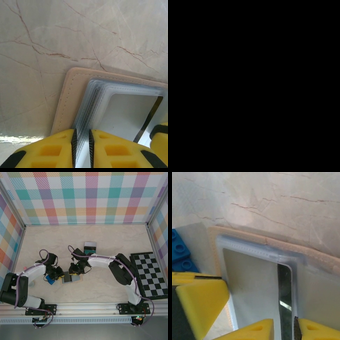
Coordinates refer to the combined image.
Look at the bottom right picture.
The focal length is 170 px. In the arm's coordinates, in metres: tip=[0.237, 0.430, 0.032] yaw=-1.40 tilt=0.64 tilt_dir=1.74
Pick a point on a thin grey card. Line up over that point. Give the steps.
Thin grey card: at (255, 290)
Where the gripper would land: (290, 320)
Error right in the image: about -0.027 m
Error up in the image: about 0.009 m
Image right, in the arm's axes = (cos(yaw), sin(yaw)) = (cos(-1.40), sin(-1.40)) = (0.170, -0.985)
Image up, in the arm's axes = (-sin(yaw), cos(yaw)) = (0.985, 0.170)
Move = error right * image right + error up * image up = -0.027 * (0.170, -0.985) + 0.009 * (0.985, 0.170) = (0.004, 0.028) m
Target = tip + move = (0.237, 0.430) + (0.004, 0.028) = (0.241, 0.458) m
Distance to move = sqrt(0.004^2 + 0.028^2) = 0.028 m
Lined up to begin with (within 0.02 m)? 0.028 >= 0.02, so no
